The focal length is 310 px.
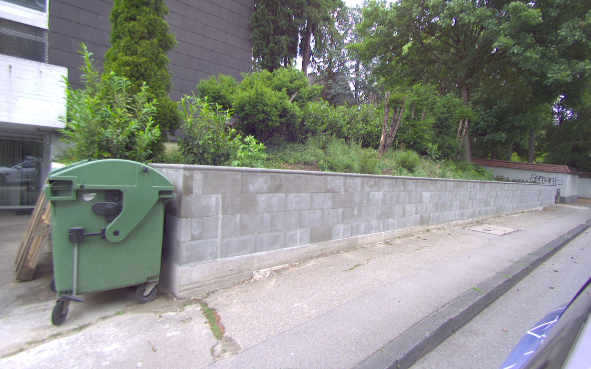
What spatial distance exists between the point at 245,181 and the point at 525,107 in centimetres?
1919

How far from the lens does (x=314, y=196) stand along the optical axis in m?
4.61

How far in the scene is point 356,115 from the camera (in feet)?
37.1

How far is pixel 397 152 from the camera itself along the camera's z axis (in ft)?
35.7

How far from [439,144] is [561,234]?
6231 millimetres

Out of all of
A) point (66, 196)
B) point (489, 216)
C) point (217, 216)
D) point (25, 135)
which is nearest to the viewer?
point (66, 196)

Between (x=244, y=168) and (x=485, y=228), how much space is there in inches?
275

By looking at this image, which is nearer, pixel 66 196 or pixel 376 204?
pixel 66 196

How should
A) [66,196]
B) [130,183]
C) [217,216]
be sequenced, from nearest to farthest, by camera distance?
[66,196] → [130,183] → [217,216]

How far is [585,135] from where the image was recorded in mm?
19875

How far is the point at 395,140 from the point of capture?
12344 mm

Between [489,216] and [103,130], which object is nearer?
[103,130]

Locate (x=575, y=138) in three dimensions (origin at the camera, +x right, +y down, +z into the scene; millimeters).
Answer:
(18552, -2662, 19990)

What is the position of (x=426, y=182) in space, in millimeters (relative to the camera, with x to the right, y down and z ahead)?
(3056, 37, 6904)

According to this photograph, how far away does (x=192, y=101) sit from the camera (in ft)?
18.0

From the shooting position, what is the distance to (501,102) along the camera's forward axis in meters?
16.4

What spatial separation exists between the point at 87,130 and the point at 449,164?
1257 centimetres

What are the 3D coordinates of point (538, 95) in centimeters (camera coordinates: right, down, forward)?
(1357, -452, 1679)

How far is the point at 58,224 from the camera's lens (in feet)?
8.73

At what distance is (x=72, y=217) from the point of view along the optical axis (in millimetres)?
2691

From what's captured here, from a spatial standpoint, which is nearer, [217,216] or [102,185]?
[102,185]

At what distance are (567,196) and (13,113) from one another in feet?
85.0

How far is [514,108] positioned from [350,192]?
1590 centimetres
